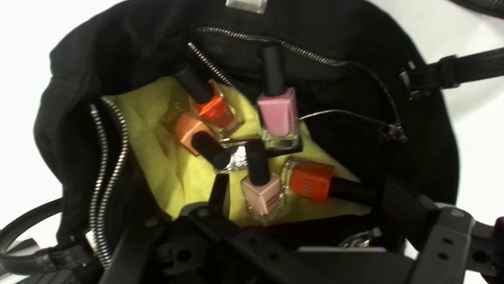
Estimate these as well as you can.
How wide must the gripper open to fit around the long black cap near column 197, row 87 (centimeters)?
1.4 cm

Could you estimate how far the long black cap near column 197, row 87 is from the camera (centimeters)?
21.3 cm

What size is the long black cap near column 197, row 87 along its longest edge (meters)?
0.036 m

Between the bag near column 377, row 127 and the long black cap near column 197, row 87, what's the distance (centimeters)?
14.8 cm

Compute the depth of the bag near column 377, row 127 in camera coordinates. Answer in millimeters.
237 mm

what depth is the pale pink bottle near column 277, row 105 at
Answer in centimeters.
21.4 cm

